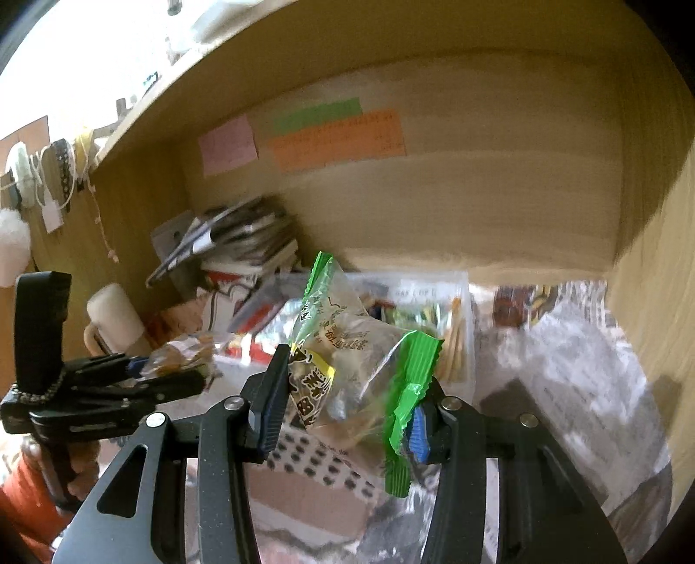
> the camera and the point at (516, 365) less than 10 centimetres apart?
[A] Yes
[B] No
B
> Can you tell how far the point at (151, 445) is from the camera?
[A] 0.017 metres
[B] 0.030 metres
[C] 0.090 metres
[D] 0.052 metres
D
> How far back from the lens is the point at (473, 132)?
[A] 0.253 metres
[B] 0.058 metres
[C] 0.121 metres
A
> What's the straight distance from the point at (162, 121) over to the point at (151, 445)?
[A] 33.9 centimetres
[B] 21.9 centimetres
A
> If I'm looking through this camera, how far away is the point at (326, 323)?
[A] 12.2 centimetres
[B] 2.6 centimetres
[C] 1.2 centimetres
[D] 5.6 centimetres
A
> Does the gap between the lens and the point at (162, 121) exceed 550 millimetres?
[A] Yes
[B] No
B
